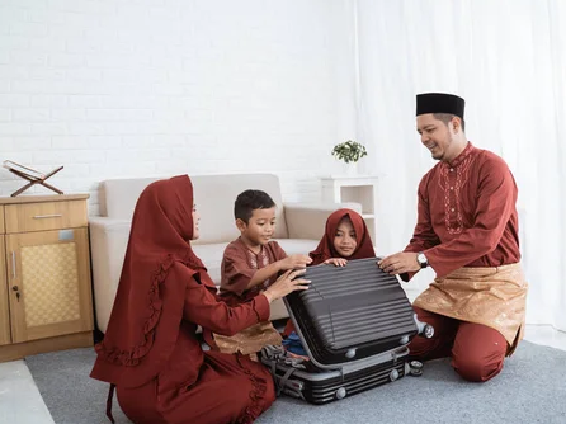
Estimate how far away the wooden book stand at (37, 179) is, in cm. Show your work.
Opposite edges: (2, 166), (63, 166)
Actual size: about 35.5 cm
Apparent size = 63 - 2 = 61 px
Focal length: about 630 px
Depth = focal length * actual size / apparent size = 630 * 35.5 / 61 = 366.6 cm
